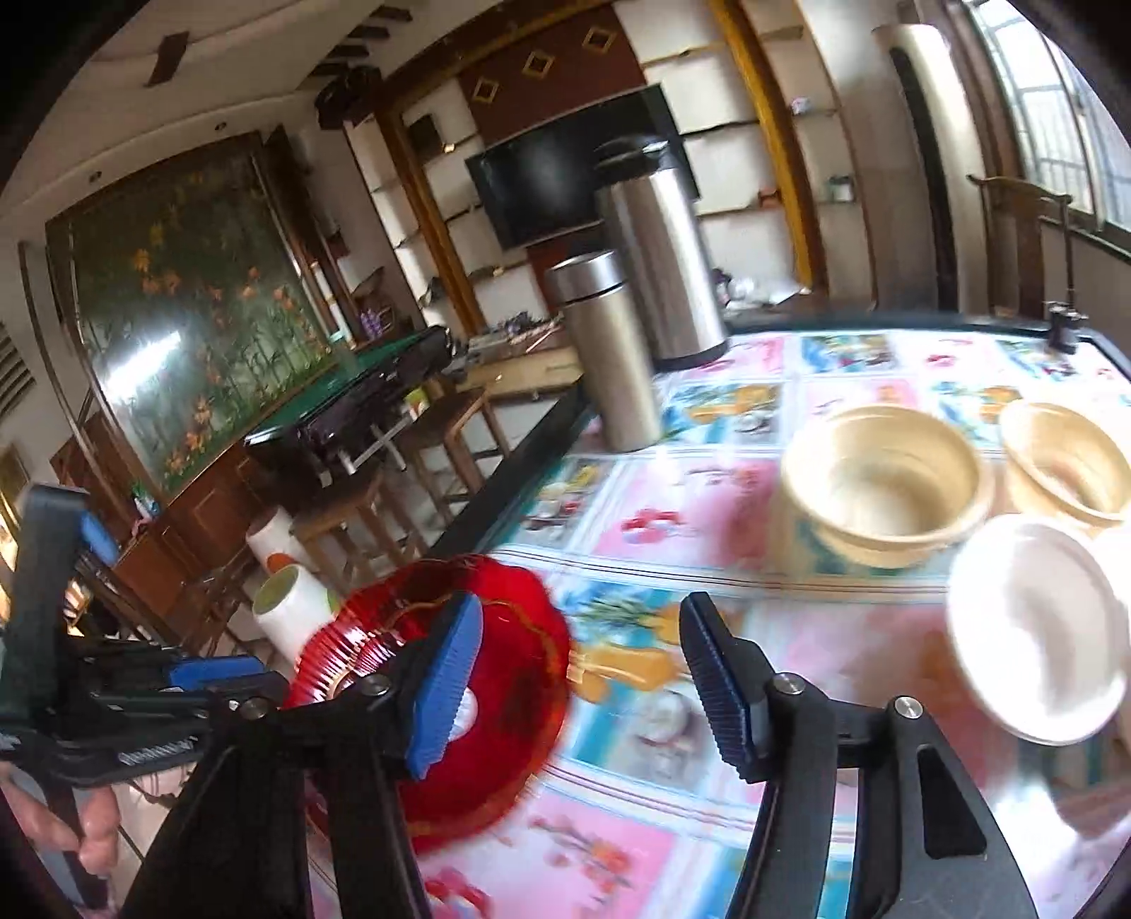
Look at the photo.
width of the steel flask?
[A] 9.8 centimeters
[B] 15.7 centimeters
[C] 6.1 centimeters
C
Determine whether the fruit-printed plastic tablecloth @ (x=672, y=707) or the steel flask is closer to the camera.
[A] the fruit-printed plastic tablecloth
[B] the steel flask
A
